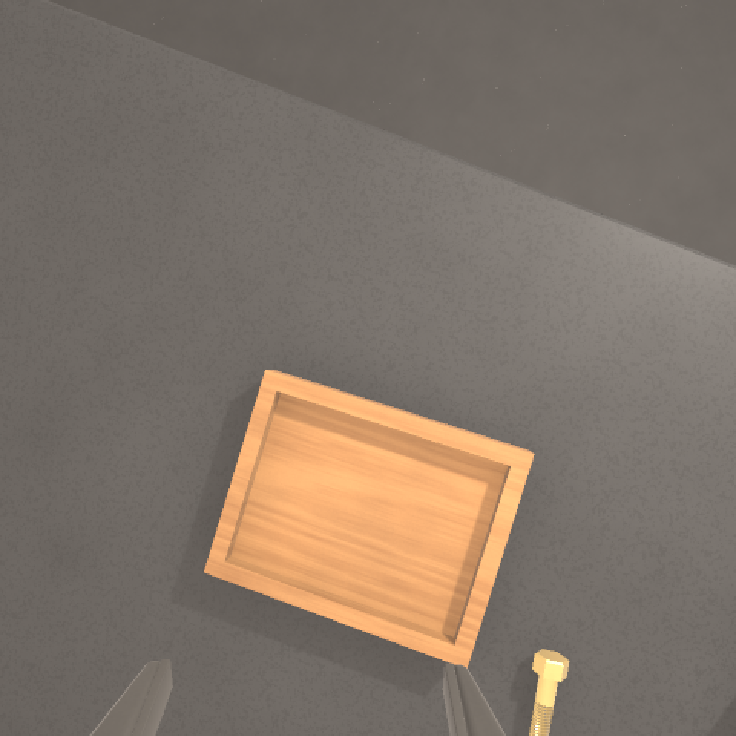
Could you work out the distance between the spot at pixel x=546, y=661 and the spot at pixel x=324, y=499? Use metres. About 0.114m
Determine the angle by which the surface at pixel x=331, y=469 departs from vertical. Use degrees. About 90 deg
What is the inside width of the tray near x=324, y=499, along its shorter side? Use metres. About 0.079m
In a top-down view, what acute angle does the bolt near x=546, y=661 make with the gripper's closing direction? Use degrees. About 81 deg
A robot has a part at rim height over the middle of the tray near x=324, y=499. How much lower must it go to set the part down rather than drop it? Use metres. About 0.008m
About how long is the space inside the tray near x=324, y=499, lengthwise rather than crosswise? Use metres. About 0.104m
